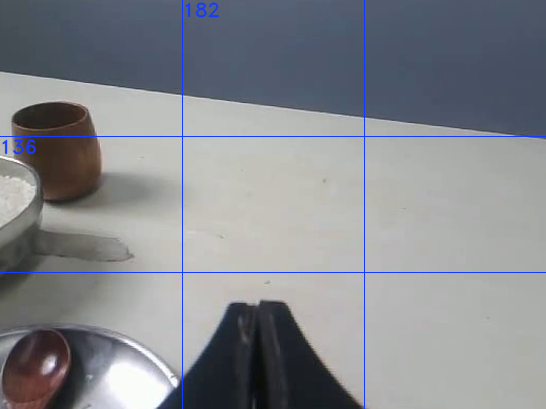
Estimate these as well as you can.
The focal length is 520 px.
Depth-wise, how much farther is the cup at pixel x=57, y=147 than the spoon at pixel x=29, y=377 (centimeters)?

13.8 centimeters, approximately.

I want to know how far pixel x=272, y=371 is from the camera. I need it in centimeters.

Estimated at 8.7 centimeters.

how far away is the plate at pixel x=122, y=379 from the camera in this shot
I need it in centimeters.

I'd say 31.4 centimeters.

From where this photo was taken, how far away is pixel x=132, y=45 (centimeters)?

Estimated at 97.7 centimeters.

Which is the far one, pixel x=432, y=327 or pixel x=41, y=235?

Pixel x=41, y=235, it's more distant.

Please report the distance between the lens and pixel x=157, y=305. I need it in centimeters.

37.7 centimeters.

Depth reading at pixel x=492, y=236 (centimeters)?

The camera is 46.4 centimeters from pixel x=492, y=236.

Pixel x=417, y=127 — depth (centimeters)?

Its depth is about 65.3 centimeters.

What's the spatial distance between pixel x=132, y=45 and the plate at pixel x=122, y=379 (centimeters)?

Roughly 79.7 centimeters.

